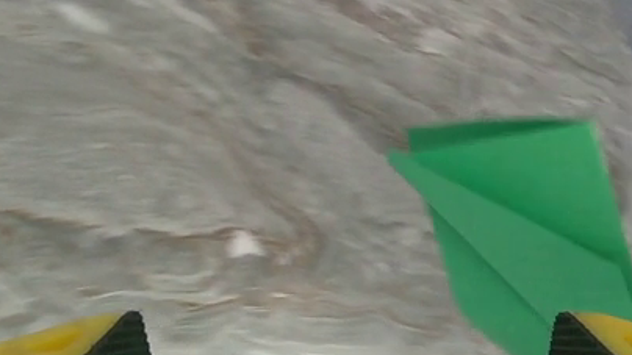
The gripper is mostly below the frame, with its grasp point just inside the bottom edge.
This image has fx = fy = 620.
The axial distance from the jaws to the paper plane at (529,225) is 13.3 centimeters.
The arm's lateral step to align the jaws with the paper plane at (529,225) is 7.2 centimeters to the right.
